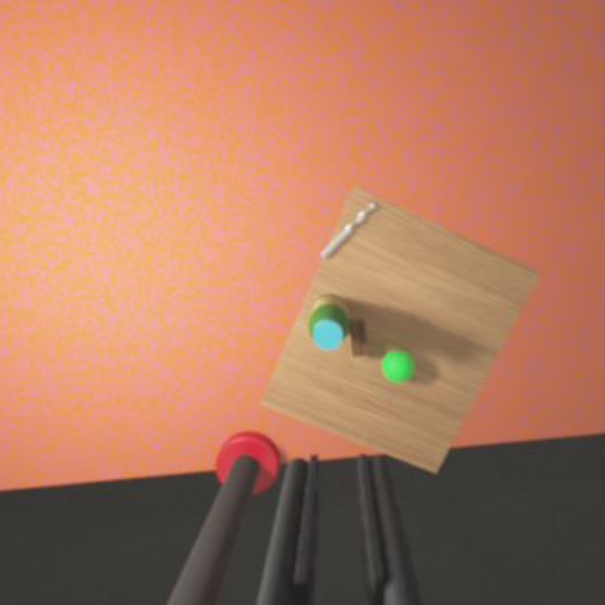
For this frame, decide whether the end effector is aligned with the block to within 3 cm. -> nope
Check whether the end effector's approach axis comes within 3 cm of the bottle. -> yep
How far left or right of the fingertips is the ball? (Unit: cm) Number only. Use signs: + is right. -> 7.9
How far is the drill bit from the fingertips, broken down into sideways, up-down and forward-back? (Unit: cm) Number only. Use signs: + is right and up and forward. -> 1.2, 8.3, 38.7
What distance separates the bottle from the camera? (Unit: cm) Number only. -> 36.1
what's the forward distance to the ball from the fingertips along the gripper's pointing direction
(Unit: cm) Number only. -> 35.4
